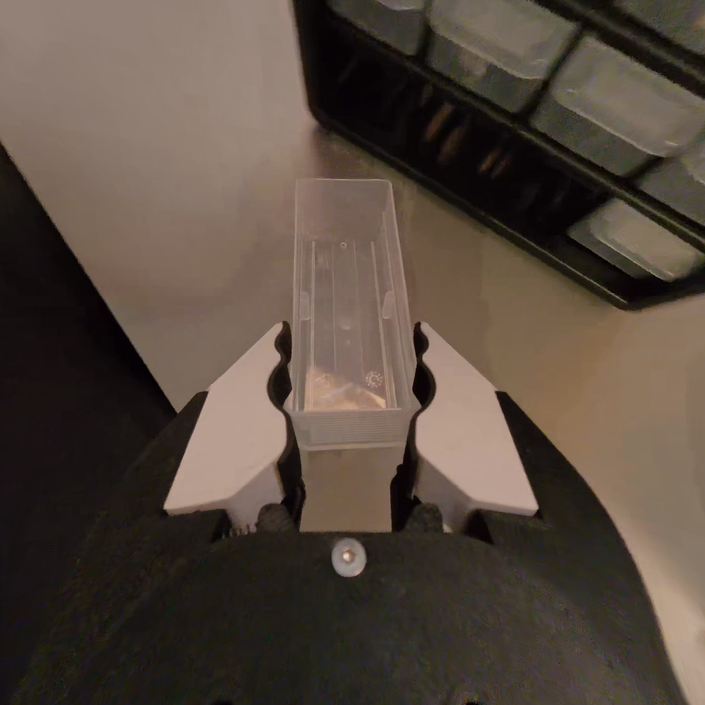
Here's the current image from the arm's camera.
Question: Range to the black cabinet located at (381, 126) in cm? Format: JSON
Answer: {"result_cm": 20.0}

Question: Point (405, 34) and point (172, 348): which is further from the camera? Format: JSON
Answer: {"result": "point (172, 348)"}

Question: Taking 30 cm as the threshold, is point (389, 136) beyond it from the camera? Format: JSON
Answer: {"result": false}

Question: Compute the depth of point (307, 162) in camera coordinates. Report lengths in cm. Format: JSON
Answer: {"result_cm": 21.7}

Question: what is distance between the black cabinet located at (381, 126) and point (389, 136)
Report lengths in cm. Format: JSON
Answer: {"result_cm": 0.9}

